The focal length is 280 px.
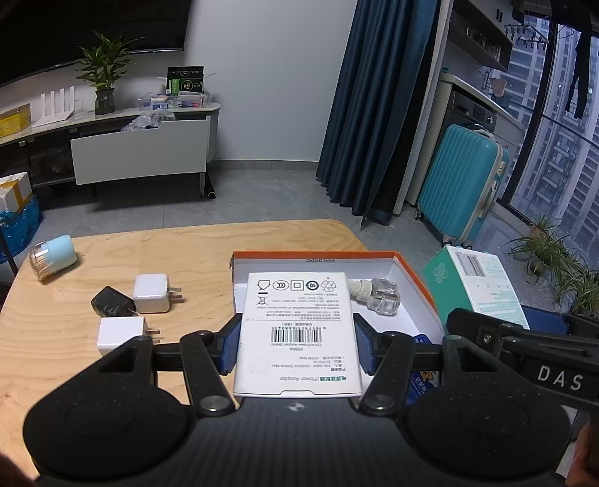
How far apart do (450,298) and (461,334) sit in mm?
27

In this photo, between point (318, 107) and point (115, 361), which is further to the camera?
point (318, 107)

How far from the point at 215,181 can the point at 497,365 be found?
5.051 feet

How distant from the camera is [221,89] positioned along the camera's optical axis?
4.111ft

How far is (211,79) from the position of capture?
1.196m

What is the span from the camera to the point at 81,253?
0.315 metres

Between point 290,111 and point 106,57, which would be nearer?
point 106,57

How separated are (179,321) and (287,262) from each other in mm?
140

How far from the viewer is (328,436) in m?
0.049

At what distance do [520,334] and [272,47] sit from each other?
1.603 m

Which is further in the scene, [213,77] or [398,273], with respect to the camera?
[213,77]

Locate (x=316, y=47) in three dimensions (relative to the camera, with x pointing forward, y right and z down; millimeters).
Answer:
(1224, 97, -1176)

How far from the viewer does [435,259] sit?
0.171 metres

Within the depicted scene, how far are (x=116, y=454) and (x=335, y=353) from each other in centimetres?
9.9

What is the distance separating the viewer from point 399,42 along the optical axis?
87.5cm

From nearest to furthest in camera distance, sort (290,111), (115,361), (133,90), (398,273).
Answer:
(115,361) → (398,273) → (133,90) → (290,111)

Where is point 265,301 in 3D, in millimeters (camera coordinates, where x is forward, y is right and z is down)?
(140, -17, 22)

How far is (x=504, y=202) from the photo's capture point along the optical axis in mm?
2030

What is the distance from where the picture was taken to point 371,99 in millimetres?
1104

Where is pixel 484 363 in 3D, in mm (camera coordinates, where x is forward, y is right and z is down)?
(73, 62, 34)

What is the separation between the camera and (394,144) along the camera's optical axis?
3.435 ft

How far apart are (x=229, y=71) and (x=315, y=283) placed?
4.904ft

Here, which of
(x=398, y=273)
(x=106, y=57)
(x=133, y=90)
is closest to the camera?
(x=398, y=273)
